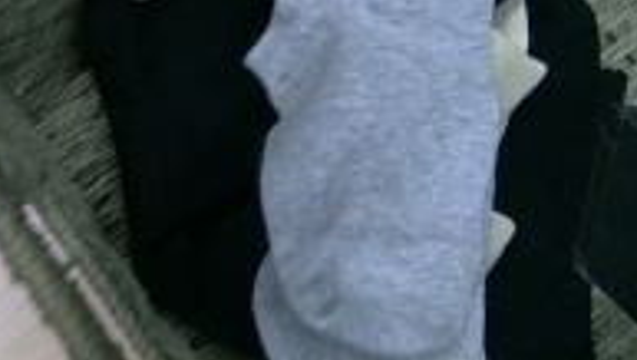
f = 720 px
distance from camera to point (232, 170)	23.1 centimetres
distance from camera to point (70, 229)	18.3 centimetres
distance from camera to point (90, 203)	24.4 centimetres
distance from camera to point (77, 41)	25.0 centimetres
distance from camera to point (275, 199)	20.6 centimetres
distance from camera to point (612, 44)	26.9 centimetres
